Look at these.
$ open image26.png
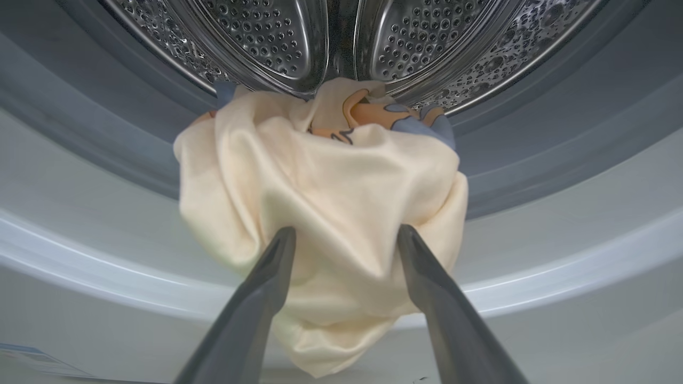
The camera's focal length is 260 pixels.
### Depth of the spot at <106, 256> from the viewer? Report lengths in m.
0.133 metres

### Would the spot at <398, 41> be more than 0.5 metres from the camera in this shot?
No

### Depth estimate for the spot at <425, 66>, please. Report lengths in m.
0.372 metres

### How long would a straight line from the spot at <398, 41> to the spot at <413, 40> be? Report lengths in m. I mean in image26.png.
0.020 metres

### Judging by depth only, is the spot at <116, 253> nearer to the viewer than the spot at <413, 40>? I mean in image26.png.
Yes

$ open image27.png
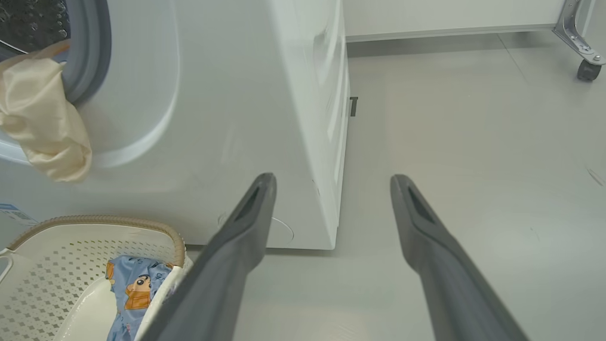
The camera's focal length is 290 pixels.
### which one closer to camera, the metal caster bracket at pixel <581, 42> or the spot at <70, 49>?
The spot at <70, 49>

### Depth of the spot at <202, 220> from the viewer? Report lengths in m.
0.414 metres

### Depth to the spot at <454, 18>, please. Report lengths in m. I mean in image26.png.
0.336 metres

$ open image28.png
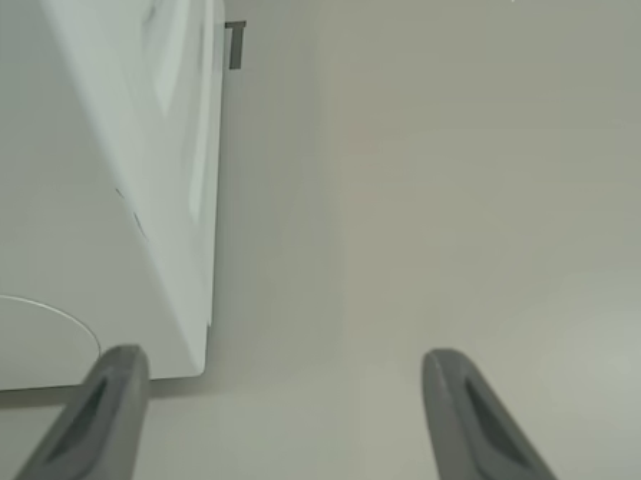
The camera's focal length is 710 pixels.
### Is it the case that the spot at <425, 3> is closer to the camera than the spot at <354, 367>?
No

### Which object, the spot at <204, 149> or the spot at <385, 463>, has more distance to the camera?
The spot at <204, 149>

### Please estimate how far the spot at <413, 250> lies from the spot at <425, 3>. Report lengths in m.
0.317 metres

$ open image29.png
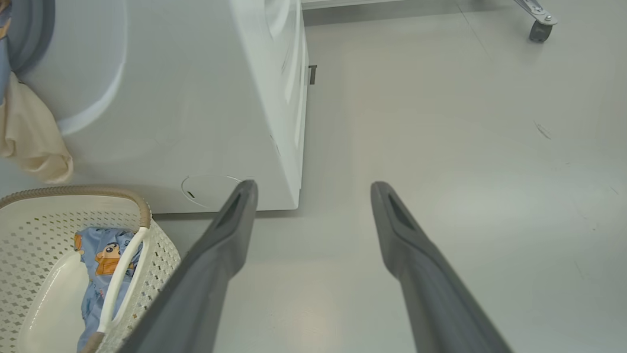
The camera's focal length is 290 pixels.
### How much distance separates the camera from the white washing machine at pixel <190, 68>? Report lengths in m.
0.243 metres

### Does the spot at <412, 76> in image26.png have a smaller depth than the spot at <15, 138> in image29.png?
No

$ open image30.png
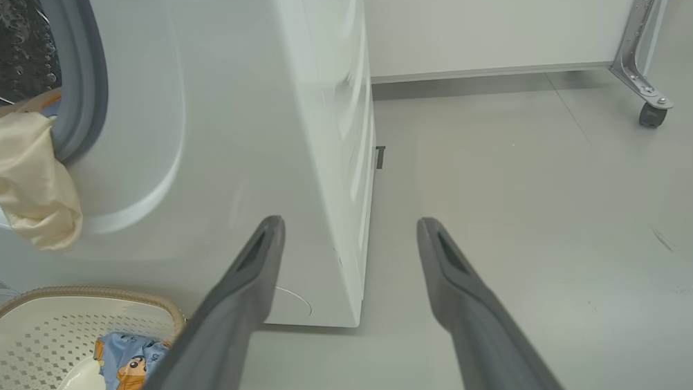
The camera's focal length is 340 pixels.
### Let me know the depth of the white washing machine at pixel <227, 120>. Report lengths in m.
0.227 metres

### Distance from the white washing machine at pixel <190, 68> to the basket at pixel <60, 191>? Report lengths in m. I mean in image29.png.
0.282 metres

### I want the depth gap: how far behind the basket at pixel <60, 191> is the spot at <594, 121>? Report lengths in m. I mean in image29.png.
0.166 metres

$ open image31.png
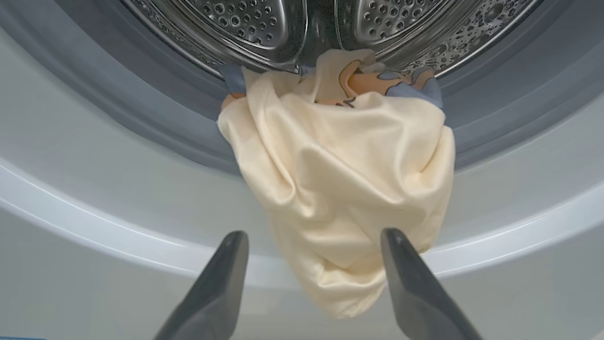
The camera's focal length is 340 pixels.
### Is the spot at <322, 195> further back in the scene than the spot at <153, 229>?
No

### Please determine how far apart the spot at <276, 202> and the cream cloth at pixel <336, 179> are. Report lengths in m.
0.026 metres

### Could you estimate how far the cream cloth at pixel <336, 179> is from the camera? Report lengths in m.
0.132 metres

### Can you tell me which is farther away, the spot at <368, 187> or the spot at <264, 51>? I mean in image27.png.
The spot at <368, 187>

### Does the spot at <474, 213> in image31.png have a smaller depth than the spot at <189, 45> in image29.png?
Yes

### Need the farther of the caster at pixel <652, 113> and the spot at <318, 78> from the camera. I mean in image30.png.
The caster at pixel <652, 113>

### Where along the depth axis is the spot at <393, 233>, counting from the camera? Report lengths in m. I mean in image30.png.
0.568 metres

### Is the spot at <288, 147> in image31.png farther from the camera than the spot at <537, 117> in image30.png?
No

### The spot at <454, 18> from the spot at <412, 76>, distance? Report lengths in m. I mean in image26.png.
0.086 metres

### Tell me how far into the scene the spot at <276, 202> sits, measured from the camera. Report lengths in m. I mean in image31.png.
0.135 metres

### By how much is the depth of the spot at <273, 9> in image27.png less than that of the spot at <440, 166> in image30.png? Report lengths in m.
0.488 metres

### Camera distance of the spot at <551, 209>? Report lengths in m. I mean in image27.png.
0.440 metres

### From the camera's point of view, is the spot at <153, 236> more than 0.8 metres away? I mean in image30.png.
No

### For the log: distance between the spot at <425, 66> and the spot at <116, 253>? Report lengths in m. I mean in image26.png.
0.395 metres

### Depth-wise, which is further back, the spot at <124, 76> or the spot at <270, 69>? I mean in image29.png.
The spot at <270, 69>

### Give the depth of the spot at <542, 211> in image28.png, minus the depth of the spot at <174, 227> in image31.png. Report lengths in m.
0.345 metres

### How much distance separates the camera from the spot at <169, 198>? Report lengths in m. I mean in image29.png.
0.423 metres

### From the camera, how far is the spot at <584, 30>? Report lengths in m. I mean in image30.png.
0.716 metres

